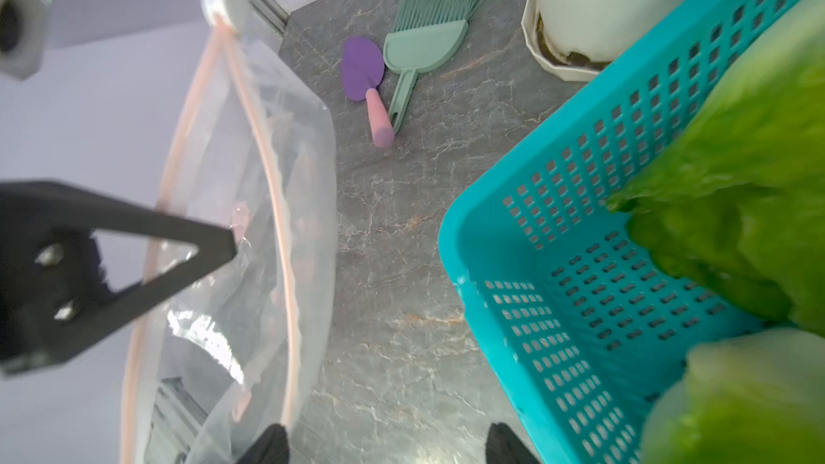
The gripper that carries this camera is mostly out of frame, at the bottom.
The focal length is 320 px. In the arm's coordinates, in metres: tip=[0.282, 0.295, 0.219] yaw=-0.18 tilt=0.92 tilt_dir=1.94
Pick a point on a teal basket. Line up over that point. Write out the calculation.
Teal basket: at (584, 326)
Going straight down, the gripper lands at: (528, 395)
Gap right in the image ≈ 0.046 m
Gap up in the image ≈ 0.050 m
Image right, in the arm's axes = (cos(yaw), sin(yaw)) = (cos(-0.18), sin(-0.18)) = (0.984, -0.179)
Image up, in the arm's axes = (-sin(yaw), cos(yaw)) = (0.179, 0.984)
Move = gap right × image right + gap up × image up = 0.046 × (0.984, -0.179) + 0.050 × (0.179, 0.984) = (0.054, 0.041) m
New position = tip + move = (0.282, 0.295) + (0.054, 0.041) = (0.336, 0.336) m
Distance to move = √(0.054² + 0.041²) = 0.068 m
Lined up to begin with (within 0.02 m)? 0.068 ≥ 0.02, so no
